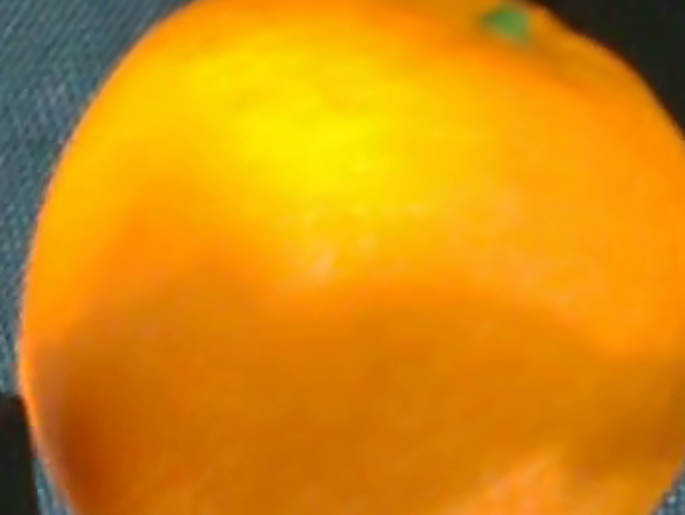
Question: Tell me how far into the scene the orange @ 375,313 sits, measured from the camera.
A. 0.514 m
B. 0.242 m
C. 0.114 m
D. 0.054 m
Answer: C. 0.114 m

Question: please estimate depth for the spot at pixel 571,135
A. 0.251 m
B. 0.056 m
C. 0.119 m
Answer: C. 0.119 m

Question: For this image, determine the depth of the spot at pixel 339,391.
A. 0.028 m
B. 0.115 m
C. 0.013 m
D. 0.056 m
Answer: B. 0.115 m

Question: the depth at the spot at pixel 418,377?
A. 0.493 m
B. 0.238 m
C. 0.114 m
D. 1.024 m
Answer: C. 0.114 m

